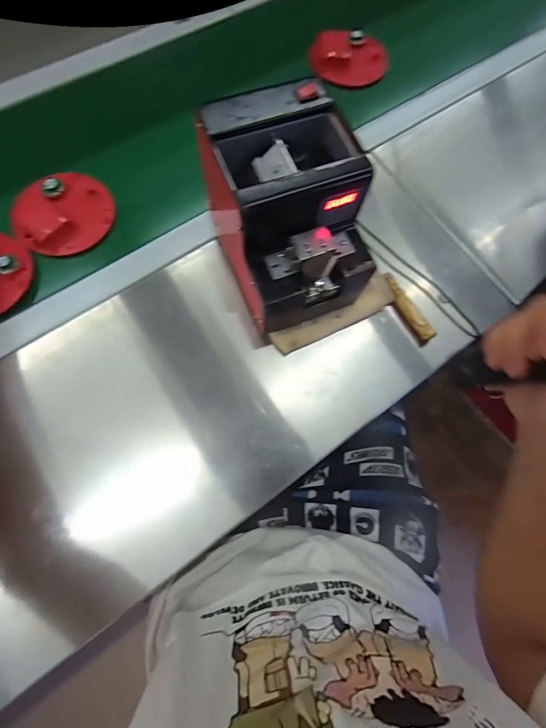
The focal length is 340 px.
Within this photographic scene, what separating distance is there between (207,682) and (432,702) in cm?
17.8

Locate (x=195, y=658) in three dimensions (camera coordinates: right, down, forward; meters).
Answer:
(-0.070, 0.267, 0.304)

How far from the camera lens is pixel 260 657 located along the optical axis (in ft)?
1.015

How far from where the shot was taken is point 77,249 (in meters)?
0.420

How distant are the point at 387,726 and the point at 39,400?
20.13 inches

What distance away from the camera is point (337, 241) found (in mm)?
343

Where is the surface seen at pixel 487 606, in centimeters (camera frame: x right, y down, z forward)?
(20.3, 22.9, 31.7)

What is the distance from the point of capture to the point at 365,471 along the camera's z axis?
52.6 cm

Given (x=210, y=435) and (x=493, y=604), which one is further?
(x=210, y=435)

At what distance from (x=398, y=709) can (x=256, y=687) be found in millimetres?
112

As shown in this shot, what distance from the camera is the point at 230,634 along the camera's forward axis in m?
0.336

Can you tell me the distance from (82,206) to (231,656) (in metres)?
0.528

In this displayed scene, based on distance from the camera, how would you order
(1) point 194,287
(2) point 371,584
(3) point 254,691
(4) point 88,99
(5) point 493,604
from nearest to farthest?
1. (3) point 254,691
2. (5) point 493,604
3. (2) point 371,584
4. (4) point 88,99
5. (1) point 194,287

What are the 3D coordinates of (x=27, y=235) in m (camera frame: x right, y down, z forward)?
(-0.302, -0.158, 0.412)

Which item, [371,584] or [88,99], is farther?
[88,99]

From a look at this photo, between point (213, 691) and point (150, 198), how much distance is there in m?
0.657

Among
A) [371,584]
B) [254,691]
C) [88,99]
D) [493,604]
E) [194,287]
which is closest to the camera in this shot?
[254,691]

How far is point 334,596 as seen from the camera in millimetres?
360

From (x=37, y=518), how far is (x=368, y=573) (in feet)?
1.463

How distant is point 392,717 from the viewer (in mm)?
238

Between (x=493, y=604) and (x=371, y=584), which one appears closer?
(x=493, y=604)

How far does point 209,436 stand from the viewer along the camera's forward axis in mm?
774

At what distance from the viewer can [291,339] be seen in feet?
1.271
